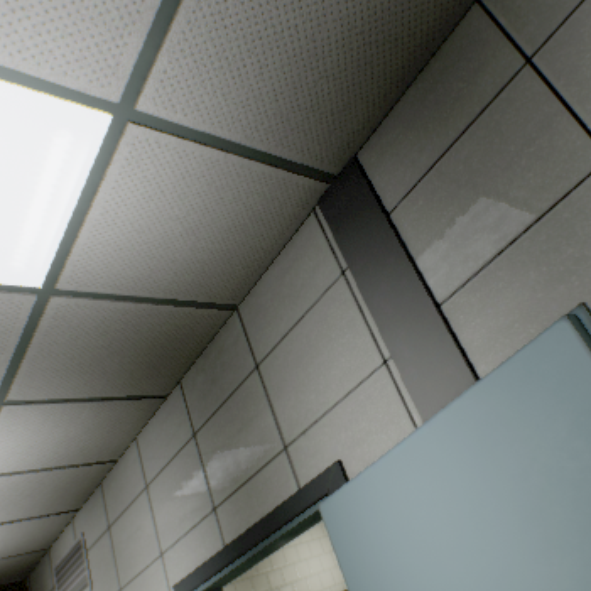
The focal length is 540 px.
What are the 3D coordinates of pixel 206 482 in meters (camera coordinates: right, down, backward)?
(-0.52, 1.15, -3.31)

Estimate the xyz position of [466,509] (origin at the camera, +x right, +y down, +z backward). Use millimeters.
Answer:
(567, 704, -1676)

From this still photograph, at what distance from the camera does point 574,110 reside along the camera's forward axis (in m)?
1.69

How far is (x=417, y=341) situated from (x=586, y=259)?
698 millimetres

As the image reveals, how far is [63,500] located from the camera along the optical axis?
15.2 feet

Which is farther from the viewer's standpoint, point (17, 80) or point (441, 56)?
point (441, 56)

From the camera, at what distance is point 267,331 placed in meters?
2.93

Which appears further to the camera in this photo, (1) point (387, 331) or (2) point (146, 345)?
(2) point (146, 345)

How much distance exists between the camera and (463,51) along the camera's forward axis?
6.79ft

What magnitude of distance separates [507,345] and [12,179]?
1827 millimetres

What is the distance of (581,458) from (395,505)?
0.79 meters

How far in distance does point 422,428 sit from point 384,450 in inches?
15.7

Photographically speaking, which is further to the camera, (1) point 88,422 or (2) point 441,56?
(1) point 88,422

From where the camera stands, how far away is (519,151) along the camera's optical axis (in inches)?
72.3

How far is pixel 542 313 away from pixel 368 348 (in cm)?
81

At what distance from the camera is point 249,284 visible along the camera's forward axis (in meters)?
3.01

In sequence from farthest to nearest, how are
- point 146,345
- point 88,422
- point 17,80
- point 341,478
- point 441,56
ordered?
point 88,422
point 146,345
point 341,478
point 441,56
point 17,80

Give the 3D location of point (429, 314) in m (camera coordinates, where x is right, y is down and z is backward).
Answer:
(0.53, 0.08, -2.04)

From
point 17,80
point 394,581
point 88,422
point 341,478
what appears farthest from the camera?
point 88,422

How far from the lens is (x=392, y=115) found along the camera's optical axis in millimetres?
2338

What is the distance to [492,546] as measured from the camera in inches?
62.5

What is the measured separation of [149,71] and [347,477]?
1.75 metres

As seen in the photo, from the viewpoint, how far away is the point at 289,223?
8.90 ft
